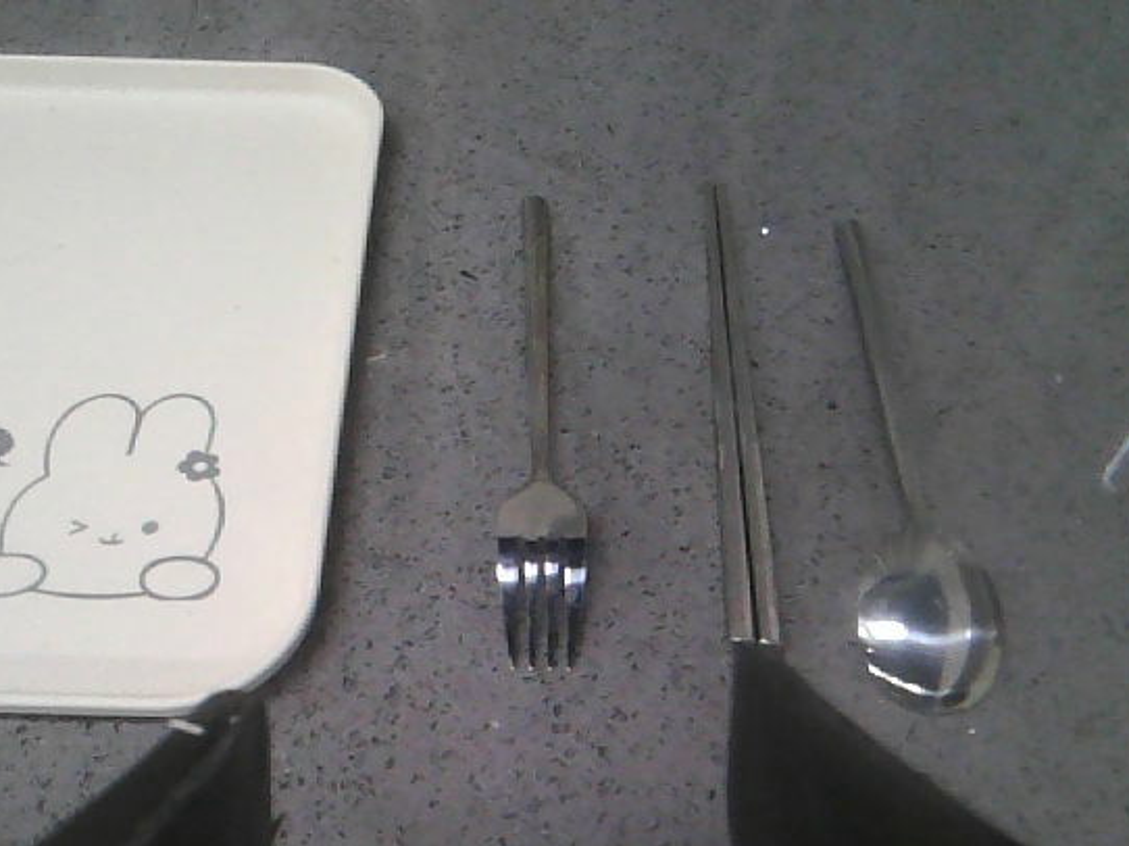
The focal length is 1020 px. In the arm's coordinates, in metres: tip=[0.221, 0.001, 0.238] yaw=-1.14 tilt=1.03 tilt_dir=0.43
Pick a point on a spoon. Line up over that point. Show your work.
Spoon: pixel (930, 613)
Where the gripper would land: below the image
Error right in the image ≈ 0.113 m
Error up in the image ≈ 0.092 m
Image right, in the arm's axes = (cos(yaw), sin(yaw)) = (cos(-1.14), sin(-1.14)) = (0.418, -0.909)
Image up, in the arm's axes = (-sin(yaw), cos(yaw)) = (0.909, 0.418)
Move = error right × image right + error up × image up = 0.113 × (0.418, -0.909) + 0.092 × (0.909, 0.418) = (0.131, -0.064) m
Target = tip + move = (0.221, 0.001) + (0.131, -0.064) = (0.352, -0.063) m
Length of the move = √(0.131² + (-0.064)²) = 0.146 m
Lined up before the move (within 0.02 m)? 0.146 ≥ 0.02, so no
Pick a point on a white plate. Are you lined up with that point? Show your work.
White plate: pixel (96, 259)
Where the gripper would land: below the image
Error right in the image ≈ -0.135 m
Error up in the image ≈ 0.228 m
Image right, in the arm's axes = (cos(yaw), sin(yaw)) = (cos(-1.14), sin(-1.14)) = (0.418, -0.909)
Image up, in the arm's axes = (-sin(yaw), cos(yaw)) = (0.909, 0.418)
Move = error right × image right + error up × image up = -0.135 × (0.418, -0.909) + 0.228 × (0.909, 0.418) = (0.151, 0.218) m
Target = tip + move = (0.221, 0.001) + (0.151, 0.218) = (0.372, 0.219) m
Length of the move = √(0.151² + 0.218²) = 0.265 m
Lined up (within 0.02 m)? 0.265 ≥ 0.02, so no
